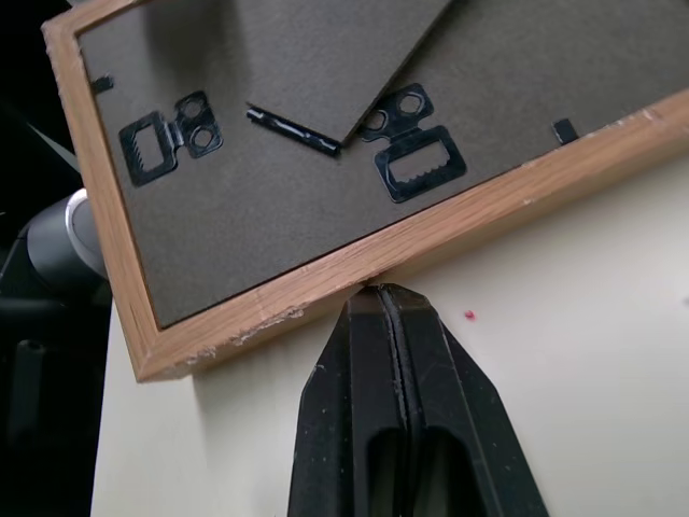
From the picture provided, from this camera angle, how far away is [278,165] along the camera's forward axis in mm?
110

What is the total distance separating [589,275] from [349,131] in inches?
2.81

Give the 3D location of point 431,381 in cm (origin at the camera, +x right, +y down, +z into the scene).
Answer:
(1.4, 1.8, 6.3)

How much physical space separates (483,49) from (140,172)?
99mm

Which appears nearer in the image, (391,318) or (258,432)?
(391,318)

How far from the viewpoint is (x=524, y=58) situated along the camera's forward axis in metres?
0.108

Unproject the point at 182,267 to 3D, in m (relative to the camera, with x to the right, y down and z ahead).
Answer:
(-0.040, 0.002, 0.108)

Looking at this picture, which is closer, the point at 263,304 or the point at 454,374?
the point at 454,374

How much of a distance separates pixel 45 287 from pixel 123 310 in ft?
0.651

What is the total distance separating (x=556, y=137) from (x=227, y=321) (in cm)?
9.0

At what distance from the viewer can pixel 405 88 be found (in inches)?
4.39

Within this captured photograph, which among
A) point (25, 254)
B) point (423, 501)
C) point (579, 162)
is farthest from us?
point (25, 254)

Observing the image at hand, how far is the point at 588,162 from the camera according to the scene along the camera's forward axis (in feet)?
0.317

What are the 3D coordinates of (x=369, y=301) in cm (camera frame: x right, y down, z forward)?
(0.6, 0.8, 8.2)

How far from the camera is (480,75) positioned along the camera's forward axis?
0.109m

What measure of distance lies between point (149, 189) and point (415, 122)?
0.074 m

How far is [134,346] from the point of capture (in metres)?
0.105

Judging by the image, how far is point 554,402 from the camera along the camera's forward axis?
102mm

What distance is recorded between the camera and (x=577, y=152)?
98 mm

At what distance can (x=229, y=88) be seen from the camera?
0.393 ft

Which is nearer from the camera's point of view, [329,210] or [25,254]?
[329,210]

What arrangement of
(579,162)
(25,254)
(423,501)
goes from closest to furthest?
(423,501), (579,162), (25,254)
